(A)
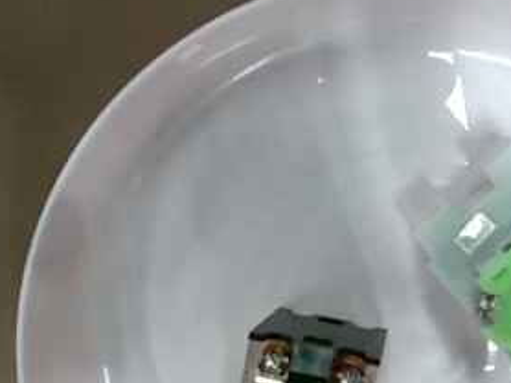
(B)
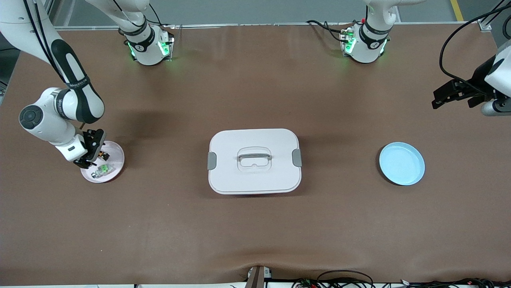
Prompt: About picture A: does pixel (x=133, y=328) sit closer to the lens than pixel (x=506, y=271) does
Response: No.

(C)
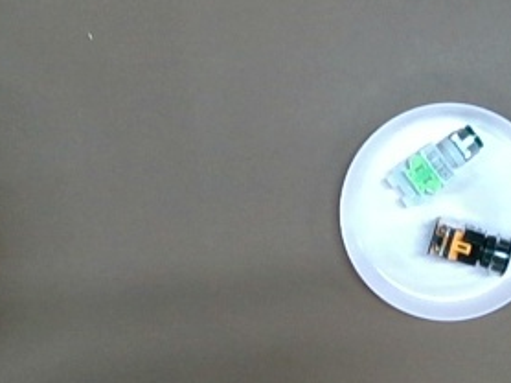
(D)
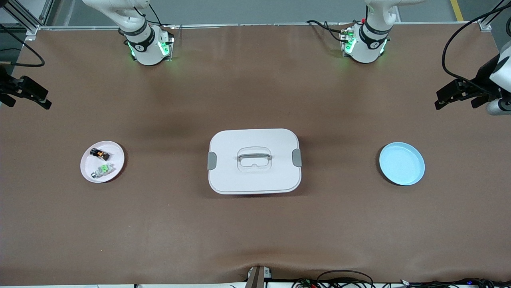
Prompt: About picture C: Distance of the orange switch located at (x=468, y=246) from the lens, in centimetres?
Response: 56.4cm.

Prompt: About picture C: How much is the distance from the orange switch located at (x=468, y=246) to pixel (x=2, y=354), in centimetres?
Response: 41.5cm.

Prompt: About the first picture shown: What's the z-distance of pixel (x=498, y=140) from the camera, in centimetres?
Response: 16.6cm.

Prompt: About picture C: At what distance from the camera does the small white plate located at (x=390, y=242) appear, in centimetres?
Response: 60.7cm.

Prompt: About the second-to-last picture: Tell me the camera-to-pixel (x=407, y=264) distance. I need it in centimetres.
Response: 60.6cm.

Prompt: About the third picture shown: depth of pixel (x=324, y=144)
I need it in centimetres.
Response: 61.4cm.

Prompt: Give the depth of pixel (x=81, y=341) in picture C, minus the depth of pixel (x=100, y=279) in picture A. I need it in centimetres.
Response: 47.0cm.

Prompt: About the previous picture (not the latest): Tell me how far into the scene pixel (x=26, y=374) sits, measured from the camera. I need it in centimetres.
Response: 66.0cm.

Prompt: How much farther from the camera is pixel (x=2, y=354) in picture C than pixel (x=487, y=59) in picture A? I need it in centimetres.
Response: 50.4cm.

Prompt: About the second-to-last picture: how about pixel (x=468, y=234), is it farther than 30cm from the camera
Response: Yes.

